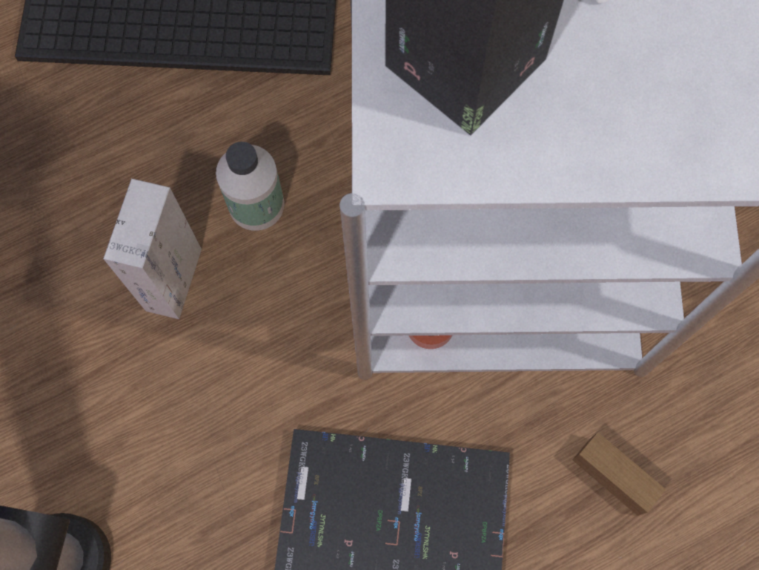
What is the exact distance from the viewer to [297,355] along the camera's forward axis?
1029mm

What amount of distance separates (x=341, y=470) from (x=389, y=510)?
2.41 inches

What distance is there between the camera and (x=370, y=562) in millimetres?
948

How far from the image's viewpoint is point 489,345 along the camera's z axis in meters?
1.023

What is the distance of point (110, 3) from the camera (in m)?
1.139

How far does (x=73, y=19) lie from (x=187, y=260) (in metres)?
0.335

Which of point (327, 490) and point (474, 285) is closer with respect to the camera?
point (474, 285)

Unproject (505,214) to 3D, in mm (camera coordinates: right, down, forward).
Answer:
(95, -53, 749)

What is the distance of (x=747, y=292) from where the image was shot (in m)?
1.049

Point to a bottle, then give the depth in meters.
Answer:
[250,186], 0.981 meters

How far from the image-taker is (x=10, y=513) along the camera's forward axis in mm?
818

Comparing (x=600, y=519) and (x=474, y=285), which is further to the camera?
(x=600, y=519)

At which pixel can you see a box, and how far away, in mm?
[153,249], 901 mm

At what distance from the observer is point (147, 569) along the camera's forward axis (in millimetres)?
965

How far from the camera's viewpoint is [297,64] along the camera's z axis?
43.99 inches

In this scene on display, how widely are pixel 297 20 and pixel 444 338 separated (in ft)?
1.342

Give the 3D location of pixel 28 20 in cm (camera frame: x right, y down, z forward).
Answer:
(-40.0, -30.1, 113.2)

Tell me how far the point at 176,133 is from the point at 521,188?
0.609m

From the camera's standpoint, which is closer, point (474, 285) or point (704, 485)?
point (474, 285)
